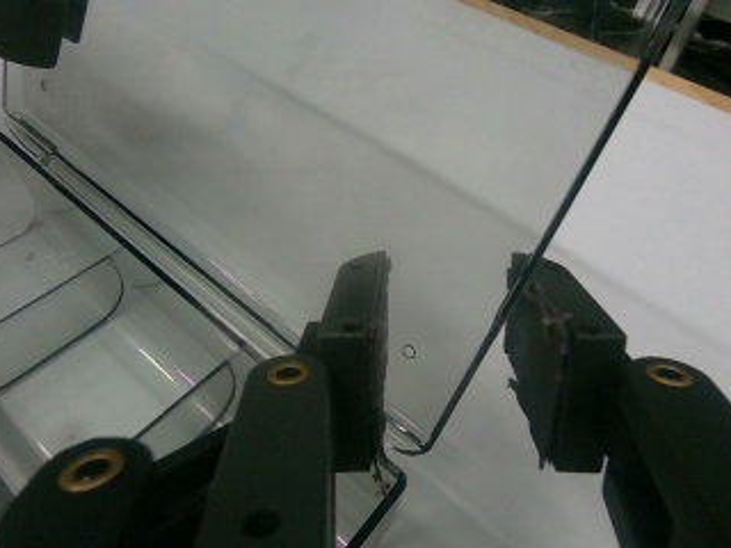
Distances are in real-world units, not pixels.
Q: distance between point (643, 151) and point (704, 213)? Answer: Around 4.9 centimetres, point to point.
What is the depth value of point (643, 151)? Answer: Looks like 25.8 centimetres.
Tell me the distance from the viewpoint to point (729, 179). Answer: Roughly 24.6 centimetres from the viewpoint.
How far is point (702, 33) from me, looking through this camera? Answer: 147.2 centimetres.
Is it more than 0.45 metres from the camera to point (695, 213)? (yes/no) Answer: no
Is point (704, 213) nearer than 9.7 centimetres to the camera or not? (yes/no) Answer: no
